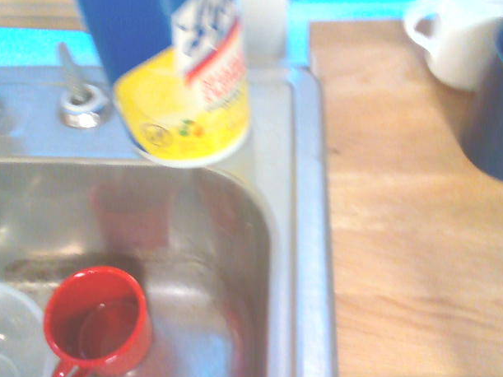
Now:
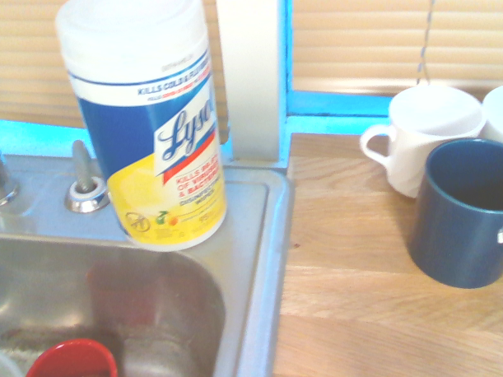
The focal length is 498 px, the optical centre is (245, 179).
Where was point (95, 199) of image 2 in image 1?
[95, 112]
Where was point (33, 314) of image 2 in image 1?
[37, 244]
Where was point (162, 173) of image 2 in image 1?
[184, 72]
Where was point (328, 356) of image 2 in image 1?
[389, 271]
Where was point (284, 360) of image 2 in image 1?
[340, 280]
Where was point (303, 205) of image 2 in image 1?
[338, 105]
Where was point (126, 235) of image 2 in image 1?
[141, 150]
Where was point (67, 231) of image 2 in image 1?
[68, 151]
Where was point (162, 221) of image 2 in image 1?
[186, 133]
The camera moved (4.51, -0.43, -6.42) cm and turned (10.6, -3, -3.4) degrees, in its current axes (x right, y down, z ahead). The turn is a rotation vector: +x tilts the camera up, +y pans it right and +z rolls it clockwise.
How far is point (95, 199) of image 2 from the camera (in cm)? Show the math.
Match in image 1: (95, 112)
Lens distortion: small
Corrected for the turn = (95, 112) rotated by (-10.6, 3, 3.4) degrees = (126, 197)
Parallax in x = 126 - 95 = 31 px
Pixels from centre = 126 - 245 = -119 px
Depth = (focal length · move right - pixels from centre · move ahead) / parallax = (498 · 4.51 - (-119) · (-6.42)) / 31 = (2245.98 - 763.98) / 31 = 1482 / 31 = 47.8 cm
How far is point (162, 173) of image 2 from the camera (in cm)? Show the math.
Match in image 1: (184, 72)
Lens distortion: small
Corrected for the turn = (184, 72) rotated by (-10.6, 3, 3.4) degrees = (215, 163)
Parallax in x = 215 - 162 = 53 px
Pixels from centre = 215 - 245 = -30 px
Depth = (focal length · move right - pixels from centre · move ahead) / parallax = (498 · 4.51 - (-30) · (-6.42)) / 53 = (2245.98 - 192.6) / 53 = 2053.38 / 53 = 38.7 cm
